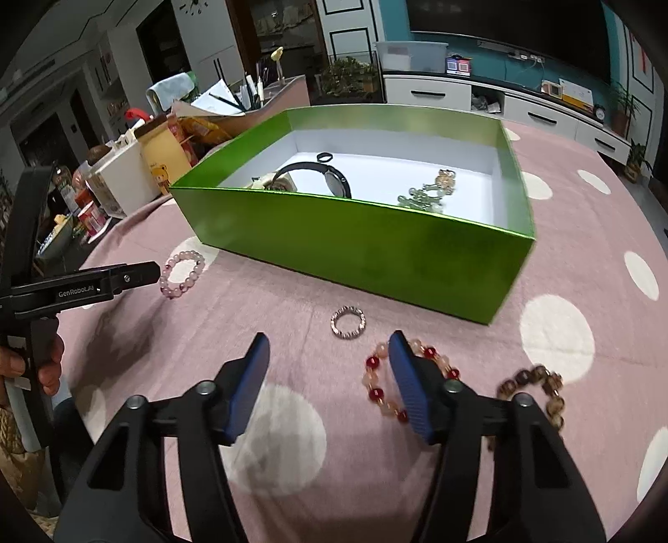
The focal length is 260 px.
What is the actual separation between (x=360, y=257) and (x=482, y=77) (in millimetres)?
2026

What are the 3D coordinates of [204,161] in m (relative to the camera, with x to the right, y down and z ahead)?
(-0.128, -0.111, 0.221)

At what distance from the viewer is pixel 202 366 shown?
15.4 centimetres

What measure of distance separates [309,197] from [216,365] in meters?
0.123

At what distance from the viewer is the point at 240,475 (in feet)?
0.337

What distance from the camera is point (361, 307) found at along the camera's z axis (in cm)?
16.6

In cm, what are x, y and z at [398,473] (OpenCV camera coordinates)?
(3.4, 10.0, 9.5)

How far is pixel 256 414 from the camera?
12.8 centimetres

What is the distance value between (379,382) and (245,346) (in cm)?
8.9

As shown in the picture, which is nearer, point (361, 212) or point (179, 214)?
point (361, 212)

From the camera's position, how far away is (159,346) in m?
0.169

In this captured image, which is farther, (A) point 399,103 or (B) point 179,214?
(A) point 399,103

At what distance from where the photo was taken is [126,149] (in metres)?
0.297

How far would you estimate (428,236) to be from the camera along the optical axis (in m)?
0.112

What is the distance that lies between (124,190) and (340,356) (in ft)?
1.453

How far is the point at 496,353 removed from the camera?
125 millimetres

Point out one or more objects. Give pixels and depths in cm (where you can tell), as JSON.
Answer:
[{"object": "small silver ring", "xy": [347, 323]}, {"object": "brown bead bracelet", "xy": [539, 389]}, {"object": "pale pink bead bracelet", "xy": [181, 273]}, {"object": "green box", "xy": [355, 242], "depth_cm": 13.9}, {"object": "red bead bracelet", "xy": [379, 384]}]

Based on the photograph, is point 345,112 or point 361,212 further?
point 345,112
